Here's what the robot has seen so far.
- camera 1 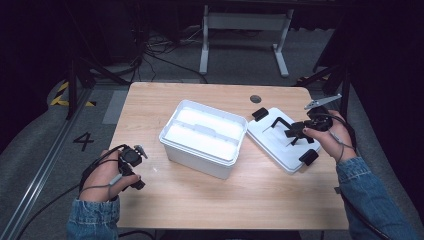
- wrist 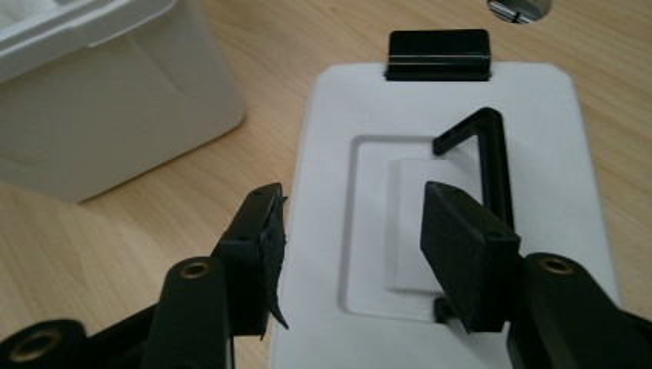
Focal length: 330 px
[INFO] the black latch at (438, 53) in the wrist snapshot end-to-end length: 0.067 m
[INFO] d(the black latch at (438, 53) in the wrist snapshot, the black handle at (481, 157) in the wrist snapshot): 0.096 m
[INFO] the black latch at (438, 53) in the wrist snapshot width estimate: 0.035 m
